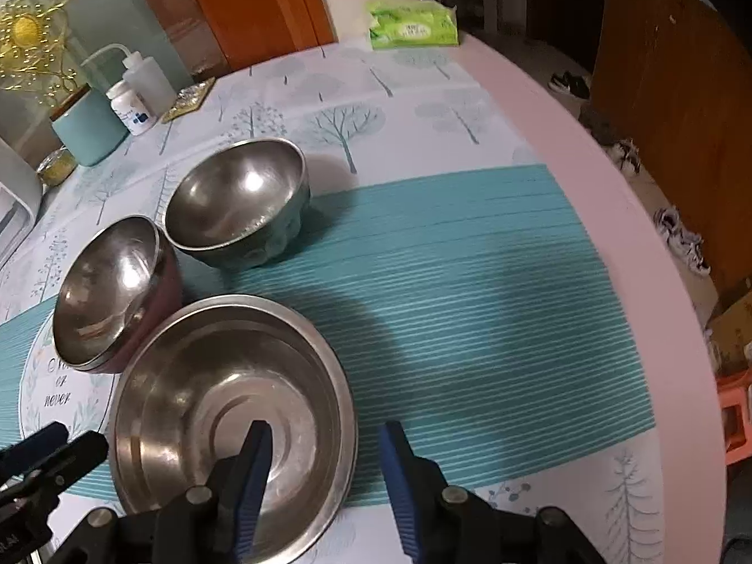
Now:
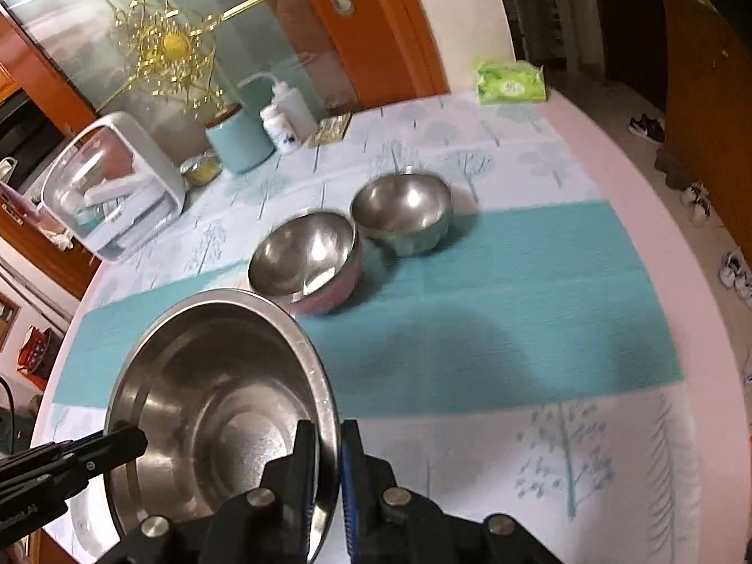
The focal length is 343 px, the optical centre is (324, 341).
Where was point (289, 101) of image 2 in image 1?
[141, 73]
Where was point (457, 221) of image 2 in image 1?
[321, 204]
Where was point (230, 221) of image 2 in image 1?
[71, 230]
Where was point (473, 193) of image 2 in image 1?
[349, 160]
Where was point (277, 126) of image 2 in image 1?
[124, 104]
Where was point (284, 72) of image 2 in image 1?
[145, 39]
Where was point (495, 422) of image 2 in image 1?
[376, 521]
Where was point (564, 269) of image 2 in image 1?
[484, 268]
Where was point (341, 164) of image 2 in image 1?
[192, 139]
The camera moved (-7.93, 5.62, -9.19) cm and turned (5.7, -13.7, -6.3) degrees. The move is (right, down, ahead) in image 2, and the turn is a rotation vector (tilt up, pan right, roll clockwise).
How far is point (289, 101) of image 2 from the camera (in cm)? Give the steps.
In image 1: (141, 73)
Lens distortion: too large to triangulate
Depth ~ 54.5 cm
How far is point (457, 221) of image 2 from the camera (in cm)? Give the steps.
In image 1: (321, 204)
Lens distortion: too large to triangulate
Depth ~ 35.3 cm
